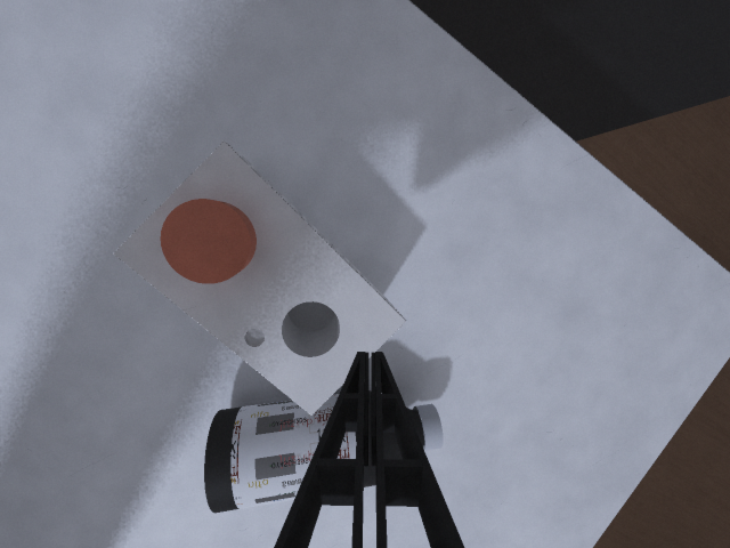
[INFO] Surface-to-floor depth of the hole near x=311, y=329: 4.3cm
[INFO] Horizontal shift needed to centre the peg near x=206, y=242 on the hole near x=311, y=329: 6.7cm
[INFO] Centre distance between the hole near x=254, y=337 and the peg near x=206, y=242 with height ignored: 5.5cm
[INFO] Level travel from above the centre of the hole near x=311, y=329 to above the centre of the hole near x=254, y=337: 3.0cm
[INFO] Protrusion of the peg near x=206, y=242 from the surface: 1.6cm
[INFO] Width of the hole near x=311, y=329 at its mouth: 3.2cm
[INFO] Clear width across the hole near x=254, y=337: 1.0cm
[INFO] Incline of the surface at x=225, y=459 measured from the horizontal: 34 degrees
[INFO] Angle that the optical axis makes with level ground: 77 degrees
